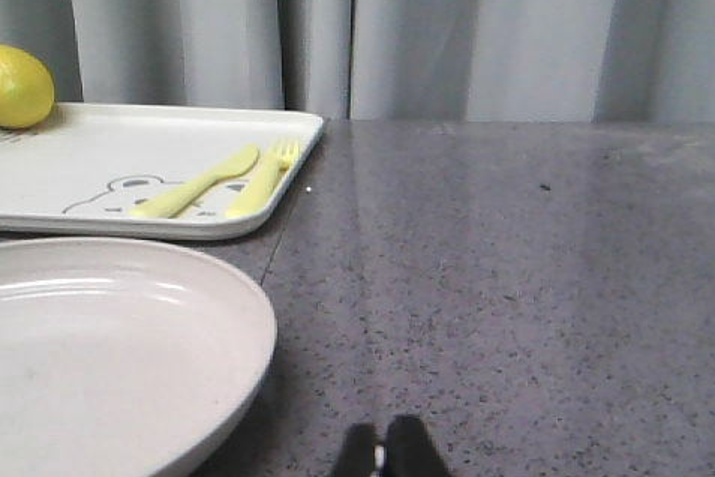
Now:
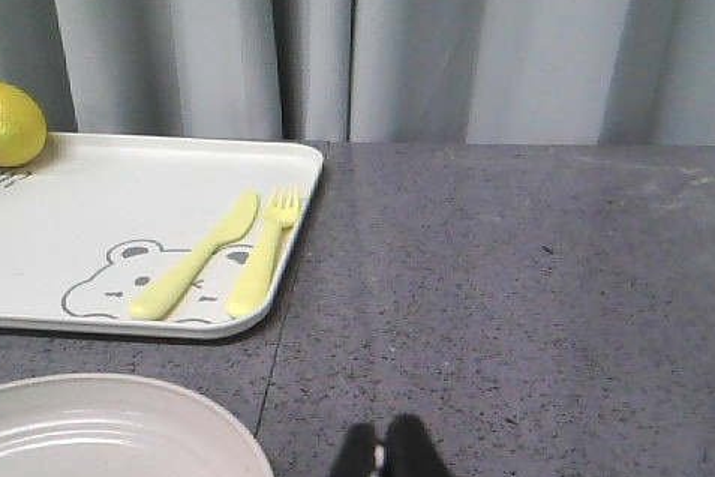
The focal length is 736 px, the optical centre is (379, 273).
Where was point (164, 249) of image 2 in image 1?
[164, 182]
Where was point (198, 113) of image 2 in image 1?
[203, 93]
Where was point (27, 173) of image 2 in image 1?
[33, 133]
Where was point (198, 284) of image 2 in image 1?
[197, 204]
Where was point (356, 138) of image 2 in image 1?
[355, 116]
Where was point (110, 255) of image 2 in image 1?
[111, 185]
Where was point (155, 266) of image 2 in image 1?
[154, 192]
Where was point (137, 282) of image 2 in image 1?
[136, 202]
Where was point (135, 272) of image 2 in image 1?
[135, 196]
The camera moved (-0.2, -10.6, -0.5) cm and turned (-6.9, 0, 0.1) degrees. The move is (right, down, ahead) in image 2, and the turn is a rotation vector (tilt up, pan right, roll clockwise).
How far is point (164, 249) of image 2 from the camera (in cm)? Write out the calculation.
In image 1: (164, 182)
Lens distortion: small
Without the rotation = (164, 182) rotated by (6.9, 0, -0.1) degrees = (159, 91)
Disparity in y = 91 - 249 = -158 px
Pixels from centre = 91 - 273 = -182 px
Depth = (focal length × move down - pixels from centre × move ahead) / disparity = (736 × (-10.6) - (-182) × (-0.5)) / (-158) = (-7801.6 - 91) / (-158) = -7892.6 / (-158) = 50.0 cm
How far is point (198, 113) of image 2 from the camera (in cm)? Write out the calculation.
In image 1: (203, 93)
Lens distortion: small
Without the rotation = (203, 93) rotated by (6.9, 0, -0.1) degrees = (196, -4)
Disparity in y = -4 - 113 = -117 px
Pixels from centre = -4 - 273 = -277 px
Depth = (focal length × move down - pixels from centre × move ahead) / disparity = (736 × (-10.6) - (-277) × (-0.5)) / (-117) = (-7801.6 - 138.5) / (-117) = -7940.1 / (-117) = 67.9 cm
